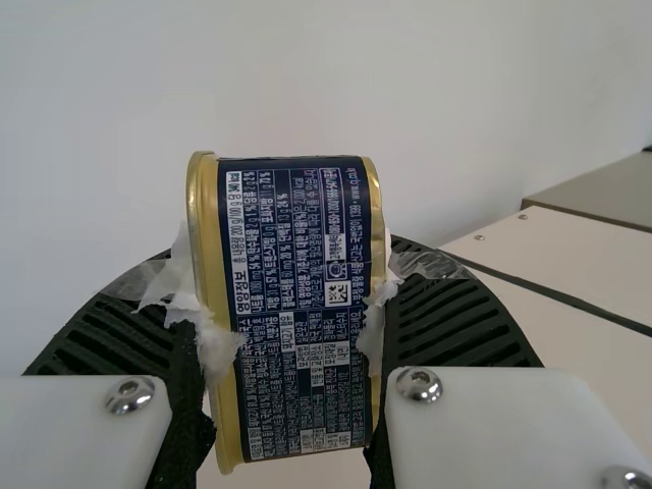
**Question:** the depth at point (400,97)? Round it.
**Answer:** about 0.45 m

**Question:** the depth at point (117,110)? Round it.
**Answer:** about 0.29 m

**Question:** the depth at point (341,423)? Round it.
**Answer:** about 0.11 m

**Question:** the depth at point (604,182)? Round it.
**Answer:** about 0.72 m

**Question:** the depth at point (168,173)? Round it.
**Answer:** about 0.33 m

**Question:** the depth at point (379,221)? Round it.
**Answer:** about 0.10 m

